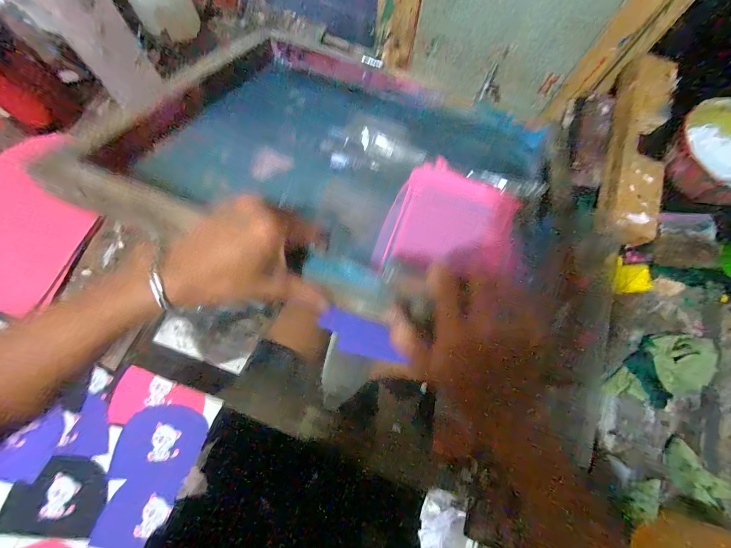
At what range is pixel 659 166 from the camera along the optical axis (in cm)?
48.1

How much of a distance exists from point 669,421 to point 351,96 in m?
0.69

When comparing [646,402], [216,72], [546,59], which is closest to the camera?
[646,402]

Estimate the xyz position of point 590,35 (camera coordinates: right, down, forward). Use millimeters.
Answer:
(368, -389, 511)

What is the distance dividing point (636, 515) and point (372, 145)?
23.11 inches

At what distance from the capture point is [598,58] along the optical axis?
0.53 meters

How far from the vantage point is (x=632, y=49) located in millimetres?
548

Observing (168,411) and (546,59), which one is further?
(168,411)

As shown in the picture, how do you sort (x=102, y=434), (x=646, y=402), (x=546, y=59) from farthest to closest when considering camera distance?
(x=102, y=434), (x=546, y=59), (x=646, y=402)

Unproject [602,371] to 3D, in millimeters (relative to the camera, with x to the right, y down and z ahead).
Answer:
(344, 142, 454)

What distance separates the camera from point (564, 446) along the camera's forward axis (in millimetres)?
435

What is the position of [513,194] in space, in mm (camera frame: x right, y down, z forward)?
(209, -113, 442)

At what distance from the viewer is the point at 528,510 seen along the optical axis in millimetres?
420

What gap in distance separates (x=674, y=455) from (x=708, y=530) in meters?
0.08

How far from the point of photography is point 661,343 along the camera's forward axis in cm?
46.0

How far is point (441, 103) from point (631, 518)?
0.65 metres

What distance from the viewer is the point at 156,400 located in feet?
3.35

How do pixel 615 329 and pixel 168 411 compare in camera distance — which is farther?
pixel 168 411

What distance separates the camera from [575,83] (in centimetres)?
57.7

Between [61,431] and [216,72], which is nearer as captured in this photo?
[216,72]

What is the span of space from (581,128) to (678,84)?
15.0cm

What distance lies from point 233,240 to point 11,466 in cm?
127.0

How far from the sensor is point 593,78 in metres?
0.56
